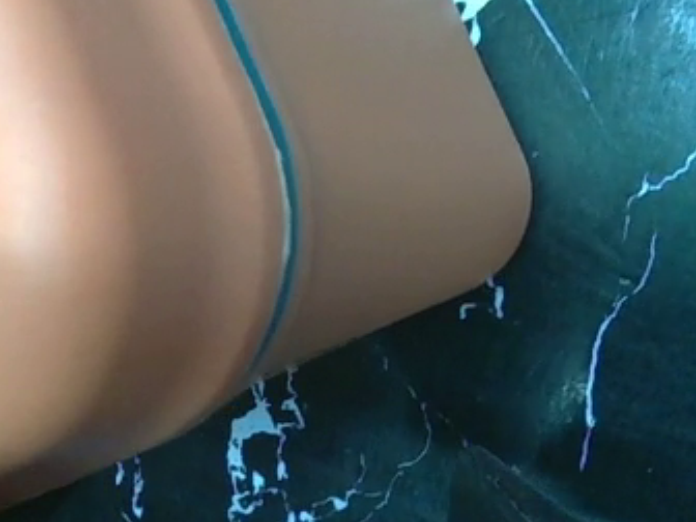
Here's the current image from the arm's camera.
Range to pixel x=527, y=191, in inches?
around 7.8in
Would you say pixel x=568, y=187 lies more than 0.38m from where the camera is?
no
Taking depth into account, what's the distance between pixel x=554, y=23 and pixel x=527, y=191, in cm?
around 3.6cm
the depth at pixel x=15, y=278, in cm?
around 8.9cm
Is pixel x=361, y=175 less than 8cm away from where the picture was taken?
no
